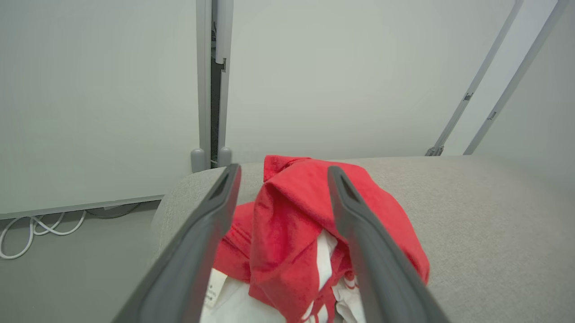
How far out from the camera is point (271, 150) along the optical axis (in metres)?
0.746

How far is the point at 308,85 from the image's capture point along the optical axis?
651mm

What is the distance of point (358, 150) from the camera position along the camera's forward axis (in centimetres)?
91.6

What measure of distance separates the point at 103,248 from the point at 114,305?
17.5 centimetres

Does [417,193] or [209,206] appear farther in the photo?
[417,193]

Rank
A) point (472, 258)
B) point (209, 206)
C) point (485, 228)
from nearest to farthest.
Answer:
point (209, 206)
point (472, 258)
point (485, 228)

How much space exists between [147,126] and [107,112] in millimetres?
87

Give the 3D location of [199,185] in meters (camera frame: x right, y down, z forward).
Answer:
(-0.144, 0.044, 0.365)

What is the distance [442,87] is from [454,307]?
90.7cm

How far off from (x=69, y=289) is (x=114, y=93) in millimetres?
474

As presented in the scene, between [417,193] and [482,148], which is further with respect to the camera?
[482,148]

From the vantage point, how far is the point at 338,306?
0.203 meters

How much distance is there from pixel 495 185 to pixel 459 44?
555 millimetres

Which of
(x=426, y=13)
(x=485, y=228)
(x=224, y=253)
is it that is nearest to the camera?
(x=224, y=253)

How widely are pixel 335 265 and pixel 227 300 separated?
12.2 centimetres

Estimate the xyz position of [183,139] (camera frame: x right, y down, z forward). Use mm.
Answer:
(-284, -56, 606)

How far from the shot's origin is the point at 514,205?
0.447m

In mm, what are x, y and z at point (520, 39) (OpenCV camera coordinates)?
(863, -443, 745)

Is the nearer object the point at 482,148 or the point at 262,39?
the point at 262,39

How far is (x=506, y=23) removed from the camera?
76.7 cm

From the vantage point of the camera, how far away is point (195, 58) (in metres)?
0.506

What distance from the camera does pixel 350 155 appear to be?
917mm

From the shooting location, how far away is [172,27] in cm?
45.6
